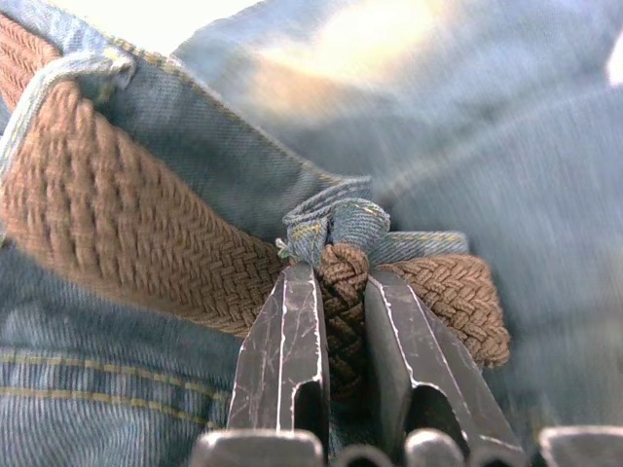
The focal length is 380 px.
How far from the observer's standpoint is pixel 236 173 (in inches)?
4.24

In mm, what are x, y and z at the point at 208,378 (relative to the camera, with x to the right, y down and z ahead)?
(-25, 35, 93)

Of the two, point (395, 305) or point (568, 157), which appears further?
point (568, 157)

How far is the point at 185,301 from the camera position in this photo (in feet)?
0.29

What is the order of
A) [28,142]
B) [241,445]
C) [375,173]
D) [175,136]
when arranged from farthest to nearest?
[375,173], [175,136], [28,142], [241,445]

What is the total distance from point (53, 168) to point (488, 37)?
0.15 m

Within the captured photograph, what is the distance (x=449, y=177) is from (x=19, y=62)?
0.12 meters

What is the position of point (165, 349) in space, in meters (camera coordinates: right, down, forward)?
(-0.035, 0.028, 0.093)

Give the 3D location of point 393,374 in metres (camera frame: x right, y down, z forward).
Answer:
(0.014, 0.024, 0.065)

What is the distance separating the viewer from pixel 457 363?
0.06 meters

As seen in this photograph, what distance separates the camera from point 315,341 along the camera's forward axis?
2.56 inches

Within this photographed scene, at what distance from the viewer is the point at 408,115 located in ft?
0.43

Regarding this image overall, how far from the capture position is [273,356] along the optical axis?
63mm

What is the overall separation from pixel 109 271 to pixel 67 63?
1.78 inches

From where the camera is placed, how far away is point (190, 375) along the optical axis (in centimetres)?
9.2

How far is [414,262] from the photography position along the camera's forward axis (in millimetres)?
100

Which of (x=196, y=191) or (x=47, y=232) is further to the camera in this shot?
(x=196, y=191)

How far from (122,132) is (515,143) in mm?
106

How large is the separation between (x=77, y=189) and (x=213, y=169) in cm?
3.9

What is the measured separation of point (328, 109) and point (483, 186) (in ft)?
0.20

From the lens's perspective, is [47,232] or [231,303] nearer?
[47,232]

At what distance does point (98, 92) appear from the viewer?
0.263 ft

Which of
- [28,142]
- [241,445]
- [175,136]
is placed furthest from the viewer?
[175,136]
